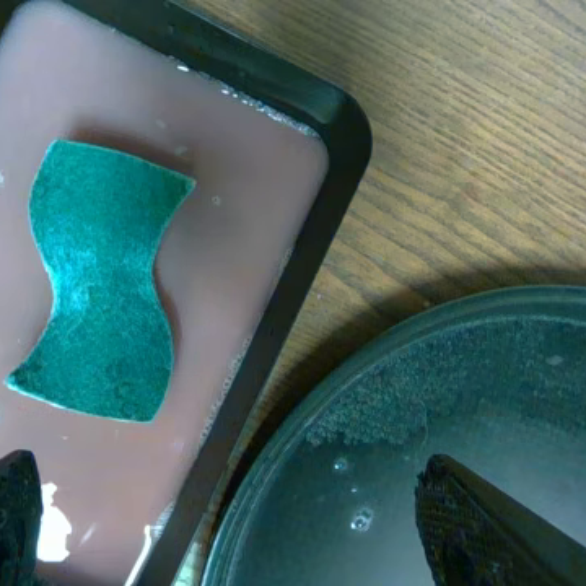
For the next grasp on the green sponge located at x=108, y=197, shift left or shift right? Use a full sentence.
Relative to my fingers, the green sponge is on my left.

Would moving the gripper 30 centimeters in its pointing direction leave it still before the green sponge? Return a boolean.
false

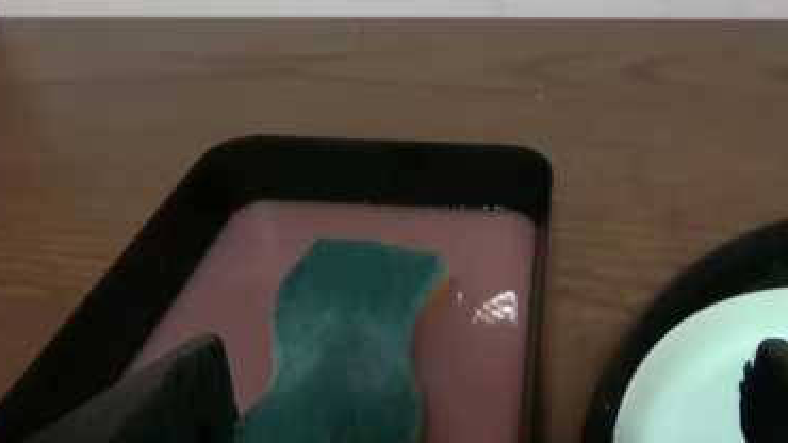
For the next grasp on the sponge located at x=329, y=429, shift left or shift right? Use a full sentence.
Relative to my fingers, the sponge located at x=329, y=429 is on my left.

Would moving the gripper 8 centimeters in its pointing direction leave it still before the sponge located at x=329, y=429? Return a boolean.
true

